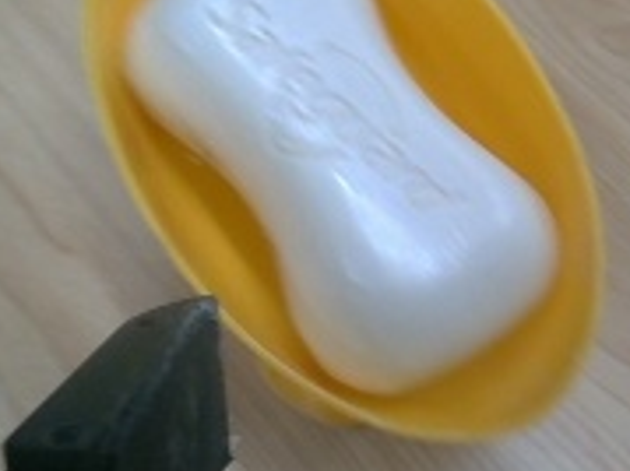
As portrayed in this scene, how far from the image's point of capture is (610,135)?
19.8cm

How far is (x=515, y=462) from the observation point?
163mm

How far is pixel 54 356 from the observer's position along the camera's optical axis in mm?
180

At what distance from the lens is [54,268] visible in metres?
0.189

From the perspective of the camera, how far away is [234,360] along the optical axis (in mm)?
177

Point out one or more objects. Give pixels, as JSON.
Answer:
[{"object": "yellow oval dish", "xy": [160, 202]}]

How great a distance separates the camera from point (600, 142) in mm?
197

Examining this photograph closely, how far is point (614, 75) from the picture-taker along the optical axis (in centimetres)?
20.5

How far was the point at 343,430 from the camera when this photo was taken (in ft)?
0.552

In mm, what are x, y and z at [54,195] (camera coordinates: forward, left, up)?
(198, 62, 9)

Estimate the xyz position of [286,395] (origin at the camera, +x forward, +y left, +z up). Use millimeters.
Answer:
(173, 6, -36)
